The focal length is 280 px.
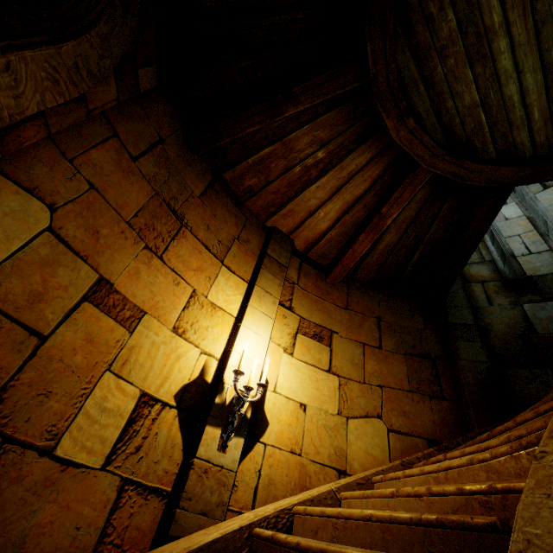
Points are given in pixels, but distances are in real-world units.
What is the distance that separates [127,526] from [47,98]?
3340 millimetres

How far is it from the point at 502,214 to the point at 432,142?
16.0ft

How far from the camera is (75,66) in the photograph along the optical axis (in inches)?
87.6

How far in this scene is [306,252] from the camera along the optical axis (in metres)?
5.44

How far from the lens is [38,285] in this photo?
6.91 feet

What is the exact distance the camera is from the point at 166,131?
360 centimetres

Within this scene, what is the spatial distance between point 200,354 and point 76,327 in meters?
1.28

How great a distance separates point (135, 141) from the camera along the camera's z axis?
311 cm

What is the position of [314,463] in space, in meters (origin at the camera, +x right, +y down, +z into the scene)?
(0.45, 2.23, 3.30)

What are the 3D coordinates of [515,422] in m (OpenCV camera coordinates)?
(2.05, 1.25, 2.37)

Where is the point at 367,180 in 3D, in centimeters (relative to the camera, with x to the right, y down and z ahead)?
(138, -146, 419)

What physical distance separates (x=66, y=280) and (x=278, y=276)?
2.84 metres

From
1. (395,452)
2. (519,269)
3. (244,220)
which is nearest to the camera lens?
(395,452)

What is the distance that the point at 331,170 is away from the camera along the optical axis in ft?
13.8

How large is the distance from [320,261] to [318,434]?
307cm

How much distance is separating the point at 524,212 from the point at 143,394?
26.9 ft

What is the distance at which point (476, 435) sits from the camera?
342cm

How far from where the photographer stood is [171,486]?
2.46 metres

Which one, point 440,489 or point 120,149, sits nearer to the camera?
point 440,489

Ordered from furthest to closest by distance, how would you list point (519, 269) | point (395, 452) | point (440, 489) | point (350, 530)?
point (519, 269)
point (395, 452)
point (350, 530)
point (440, 489)

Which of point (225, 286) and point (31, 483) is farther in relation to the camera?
point (225, 286)

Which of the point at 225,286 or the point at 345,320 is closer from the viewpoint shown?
the point at 225,286

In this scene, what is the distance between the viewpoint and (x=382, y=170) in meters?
4.05
